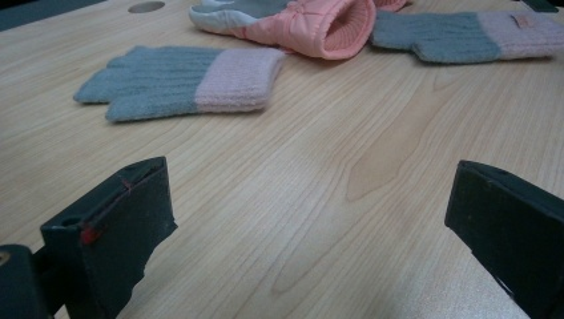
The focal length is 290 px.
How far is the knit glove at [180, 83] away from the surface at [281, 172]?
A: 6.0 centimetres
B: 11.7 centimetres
B
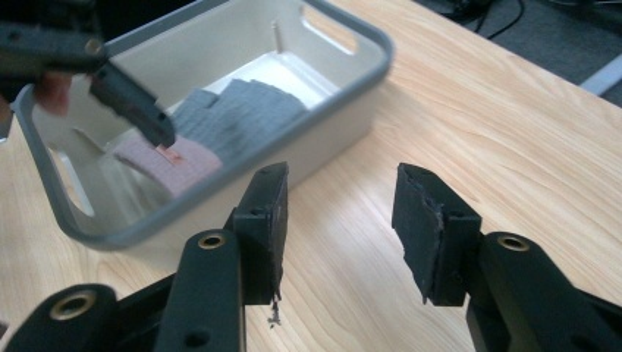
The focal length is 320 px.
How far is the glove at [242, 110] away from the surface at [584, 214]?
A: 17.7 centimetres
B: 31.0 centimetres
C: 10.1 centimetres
B
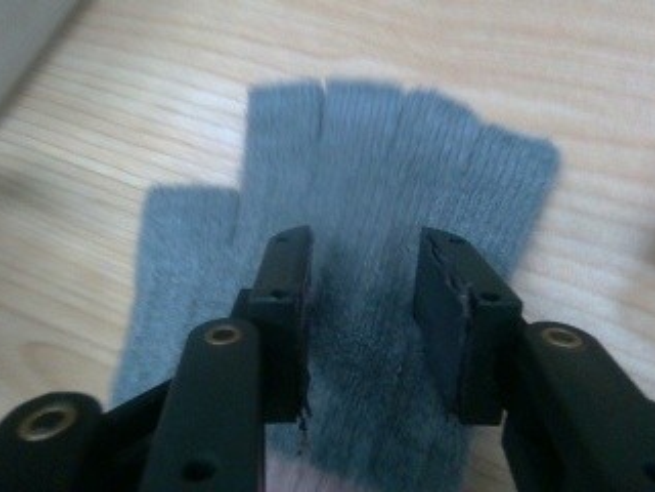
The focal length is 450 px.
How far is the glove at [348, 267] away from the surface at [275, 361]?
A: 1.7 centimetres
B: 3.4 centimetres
B
